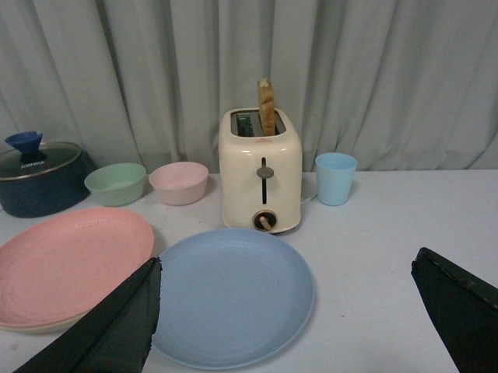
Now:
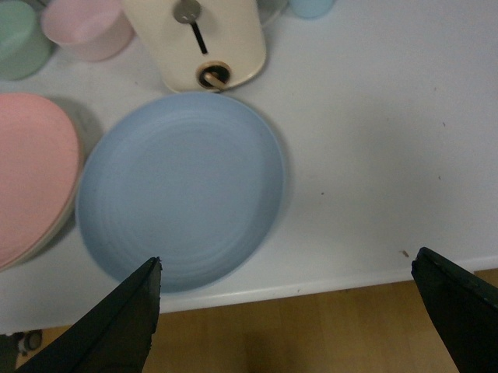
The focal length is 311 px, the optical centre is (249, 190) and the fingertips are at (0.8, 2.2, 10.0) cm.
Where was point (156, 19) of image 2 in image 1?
[242, 175]
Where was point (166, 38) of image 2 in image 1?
[242, 189]
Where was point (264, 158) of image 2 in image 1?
[296, 281]
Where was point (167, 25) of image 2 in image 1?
[247, 179]
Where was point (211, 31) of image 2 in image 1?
[272, 189]
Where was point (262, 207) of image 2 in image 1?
[291, 317]
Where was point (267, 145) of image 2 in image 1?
[300, 275]
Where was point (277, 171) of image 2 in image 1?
[306, 294]
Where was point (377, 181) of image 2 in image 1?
[389, 313]
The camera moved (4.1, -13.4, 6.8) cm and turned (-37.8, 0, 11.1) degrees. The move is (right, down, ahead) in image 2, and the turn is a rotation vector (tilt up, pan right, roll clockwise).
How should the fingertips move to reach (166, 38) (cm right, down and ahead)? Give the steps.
In image 1: (242, 189)
Lens distortion: small
Without the rotation = (242, 189) rotated by (37.8, 0, -11.1) degrees = (216, -49)
Disparity in y = -49 - 38 = -87 px
Pixels from centre = -49 - 190 = -239 px
Depth = (focal length × move down - pixels from centre × move ahead) / disparity = (311 × (-13.4) - (-239) × 6.8) / (-87) = (-4167.4 - (-1625.2)) / (-87) = -2542.2 / (-87) = 29.2 cm
Right of the camera ≈ -7.9 cm
Down from the camera ≈ -14.4 cm
Offset = (right, down, depth) - fingertips = (-7.9, -14.4, 29.2) - (0.8, 2.2, 10.0) = (-8.7, -16.6, 19.2) cm
Would the fingertips close on that exact spot? no
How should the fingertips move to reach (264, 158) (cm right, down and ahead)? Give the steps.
In image 1: (296, 281)
Lens distortion: small
Without the rotation = (296, 281) rotated by (37.8, 0, -11.1) degrees = (294, 57)
Disparity in y = 57 - 158 = -101 px
Pixels from centre = 57 - 190 = -133 px
Depth = (focal length × move down - pixels from centre × move ahead) / disparity = (311 × (-13.4) - (-133) × 6.8) / (-101) = (-4167.4 - (-904.4)) / (-101) = -3263 / (-101) = 32.3 cm
Right of the camera = (x - centre x) × depth / focal length = (264 - 249) × 32.3 / 311 = 1.6 cm
Down from the camera = (y - centre y) × depth / focal length = (158 - 190) × 32.3 / 311 = -3.3 cm
Offset = (right, down, depth) - fingertips = (1.6, -3.3, 32.3) - (0.8, 2.2, 10.0) = (0.8, -5.5, 22.3) cm
Would the fingertips close on that exact spot? no
